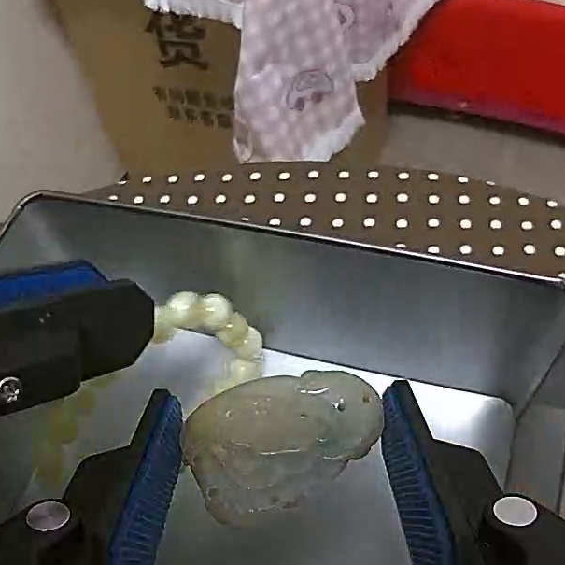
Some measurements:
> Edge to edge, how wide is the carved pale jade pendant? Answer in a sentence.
The carved pale jade pendant is approximately 2.7cm in width.
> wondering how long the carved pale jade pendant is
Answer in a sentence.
At full length, the carved pale jade pendant measures close to 4.1cm.
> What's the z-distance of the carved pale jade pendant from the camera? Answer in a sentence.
As far as I can tell, the carved pale jade pendant is 10.7cm from the camera.
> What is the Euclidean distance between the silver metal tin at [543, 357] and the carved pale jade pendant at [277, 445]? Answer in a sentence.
Measured point to point, the silver metal tin and the carved pale jade pendant are 6.8cm apart.
